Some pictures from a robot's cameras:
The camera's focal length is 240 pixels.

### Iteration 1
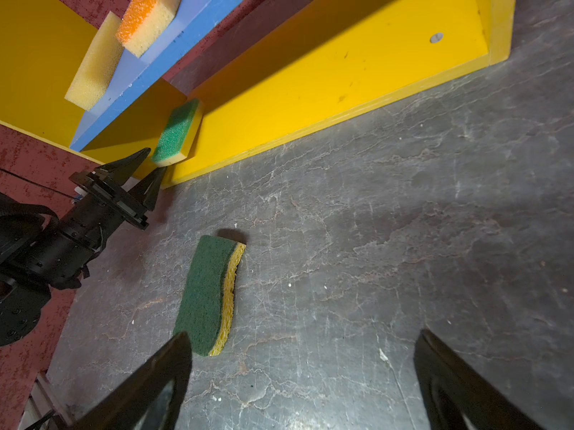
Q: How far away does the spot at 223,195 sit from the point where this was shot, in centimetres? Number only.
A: 34.3
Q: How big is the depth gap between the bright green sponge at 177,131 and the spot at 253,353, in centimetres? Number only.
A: 19.2
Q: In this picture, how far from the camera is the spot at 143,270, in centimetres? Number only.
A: 42.4

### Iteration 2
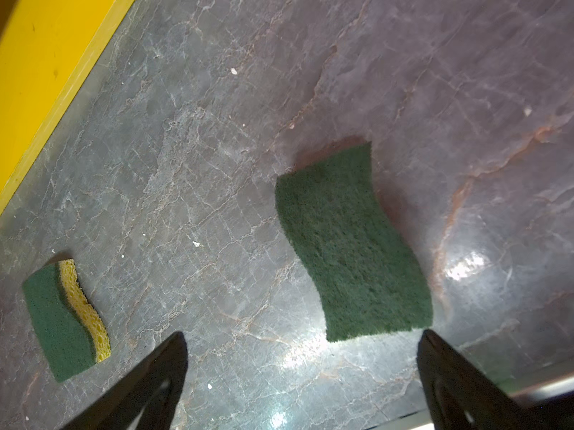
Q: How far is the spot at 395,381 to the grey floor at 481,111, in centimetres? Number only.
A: 17.5
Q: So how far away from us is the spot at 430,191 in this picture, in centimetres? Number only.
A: 15.0
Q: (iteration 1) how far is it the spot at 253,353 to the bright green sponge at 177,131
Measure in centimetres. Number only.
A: 35.6
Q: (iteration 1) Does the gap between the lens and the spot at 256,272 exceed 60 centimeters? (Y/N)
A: N
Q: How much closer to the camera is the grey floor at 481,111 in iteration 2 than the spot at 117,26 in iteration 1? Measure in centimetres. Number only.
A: 19.4
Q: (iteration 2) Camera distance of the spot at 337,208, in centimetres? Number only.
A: 15.2
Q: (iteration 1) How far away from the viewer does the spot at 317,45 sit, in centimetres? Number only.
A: 29.1
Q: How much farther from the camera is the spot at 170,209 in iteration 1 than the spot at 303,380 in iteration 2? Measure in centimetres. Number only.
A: 23.7
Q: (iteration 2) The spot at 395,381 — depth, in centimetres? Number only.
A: 17.0
